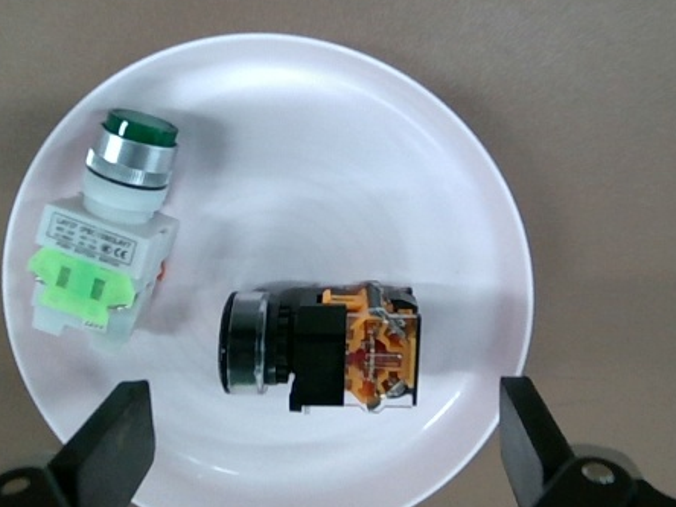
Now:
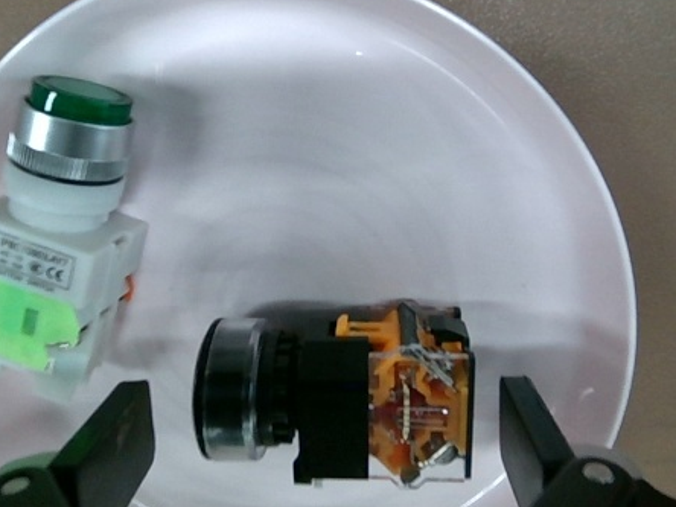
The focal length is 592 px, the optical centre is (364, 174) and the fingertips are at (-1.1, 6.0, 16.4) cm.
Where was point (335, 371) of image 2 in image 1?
[322, 327]
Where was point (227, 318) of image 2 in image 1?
[240, 292]
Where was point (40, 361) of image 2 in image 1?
[102, 319]
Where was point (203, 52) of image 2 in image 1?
[229, 96]
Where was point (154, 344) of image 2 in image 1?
[177, 315]
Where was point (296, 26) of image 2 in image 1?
[297, 81]
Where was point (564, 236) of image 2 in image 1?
[486, 236]
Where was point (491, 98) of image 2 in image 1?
[436, 137]
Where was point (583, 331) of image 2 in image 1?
[498, 303]
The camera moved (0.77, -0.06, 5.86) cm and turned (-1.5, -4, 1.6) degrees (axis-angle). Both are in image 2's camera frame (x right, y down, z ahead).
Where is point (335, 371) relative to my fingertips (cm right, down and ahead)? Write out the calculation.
Same point in image 1: (322, 327)
Lens distortion: small
Without the rotation = (322, 327) rotated by (1.5, 4, -1.6) degrees = (368, 311)
Disparity in y = 311 − 371 = -60 px
Pixels from centre = 311 − 174 = 137 px
Depth = (focal length × move down − pixels from centre × move ahead) / disparity = (592 × (-0.06) − 137 × 5.86) / (-60) = (-35.52 − 802.82) / (-60) = -838.34 / (-60) = 14.0 cm
Right of the camera = (x − centre x) × depth / focal length = (335 − 364) × 14.0 / 592 = -0.7 cm
Down from the camera = (y − centre y) × depth / focal length = (371 − 174) × 14.0 / 592 = 4.7 cm
Offset = (right, down, depth) − fingertips = (-0.7, 4.7, 14.0) − (-1.1, 6.0, 16.4) = (0.4, -1.3, -2.4) cm
Would the fingertips close on that exact spot? maybe
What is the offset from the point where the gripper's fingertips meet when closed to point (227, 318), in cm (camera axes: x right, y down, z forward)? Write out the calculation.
Same point in image 1: (240, 292)
Lens distortion: small
Without the rotation = (240, 292) rotated by (1.5, 4, -1.6) degrees = (286, 277)
Disparity in x = 286 − 227 = 59 px
Pixels from centre = 286 − 364 = -78 px
Depth = (focal length × move right − pixels from centre × move ahead) / disparity = (592 × 0.77 − (-78) × 5.86) / 59 = (455.84 − (-457.08)) / 59 = 912.92 / 59 = 15.5 cm
Right of the camera = (x − centre x) × depth / focal length = (227 − 364) × 15.5 / 592 = -3.6 cm
Down from the camera = (y − centre y) × depth / focal length = (318 − 174) × 15.5 / 592 = 3.8 cm
Offset = (right, down, depth) − fingertips = (-3.6, 3.8, 15.5) − (-1.1, 6.0, 16.4) = (-2.5, -2.2, -0.9) cm
Would the fingertips close on that exact spot? no
